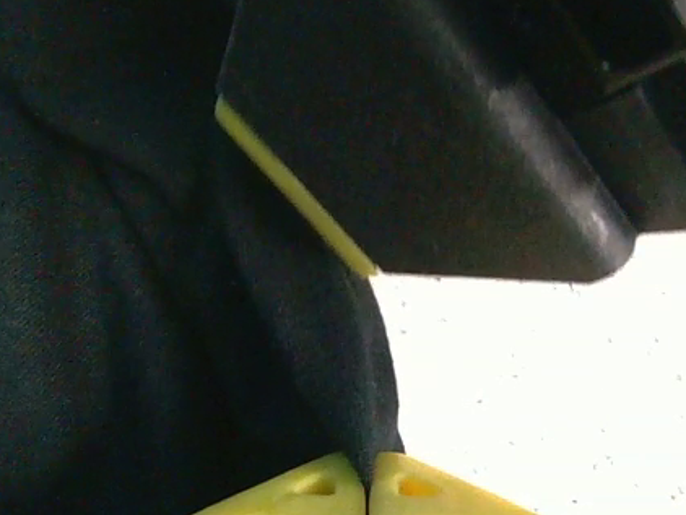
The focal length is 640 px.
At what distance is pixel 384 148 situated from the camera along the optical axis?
0.078 metres

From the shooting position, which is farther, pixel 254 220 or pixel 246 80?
pixel 254 220

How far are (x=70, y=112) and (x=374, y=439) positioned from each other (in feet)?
0.293

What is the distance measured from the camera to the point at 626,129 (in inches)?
2.63

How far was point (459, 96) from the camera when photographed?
6.7 cm

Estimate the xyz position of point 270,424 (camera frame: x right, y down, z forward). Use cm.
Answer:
(-1.3, 3.0, 11.2)

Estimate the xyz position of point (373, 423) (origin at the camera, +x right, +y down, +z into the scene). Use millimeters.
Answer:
(5, 25, 95)

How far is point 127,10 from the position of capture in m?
0.140

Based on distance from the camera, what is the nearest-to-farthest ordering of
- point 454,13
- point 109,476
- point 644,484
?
1. point 454,13
2. point 109,476
3. point 644,484

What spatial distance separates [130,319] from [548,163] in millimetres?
82

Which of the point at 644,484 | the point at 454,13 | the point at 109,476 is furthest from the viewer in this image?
the point at 644,484

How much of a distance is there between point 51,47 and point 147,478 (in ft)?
0.294

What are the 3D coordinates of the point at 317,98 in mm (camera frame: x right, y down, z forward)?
(-3, -19, 77)

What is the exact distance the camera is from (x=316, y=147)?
0.274 ft

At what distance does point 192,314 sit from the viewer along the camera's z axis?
0.402ft

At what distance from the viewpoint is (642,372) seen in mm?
218

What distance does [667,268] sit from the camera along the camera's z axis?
27.4 cm

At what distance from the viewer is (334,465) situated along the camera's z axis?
0.279 ft

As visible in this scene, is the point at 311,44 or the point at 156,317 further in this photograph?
the point at 156,317

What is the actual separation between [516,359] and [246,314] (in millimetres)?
95

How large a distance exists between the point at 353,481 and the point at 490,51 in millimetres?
54

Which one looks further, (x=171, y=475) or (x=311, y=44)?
(x=171, y=475)
